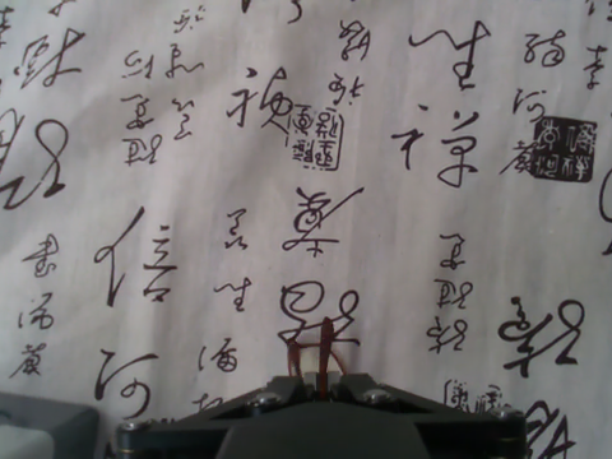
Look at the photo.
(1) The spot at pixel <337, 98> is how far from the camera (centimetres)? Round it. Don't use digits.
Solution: Twenty-nine centimetres.
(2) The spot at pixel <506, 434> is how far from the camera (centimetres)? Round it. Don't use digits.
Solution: Eleven centimetres.
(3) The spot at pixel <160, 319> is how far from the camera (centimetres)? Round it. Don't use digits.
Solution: Twenty-nine centimetres.
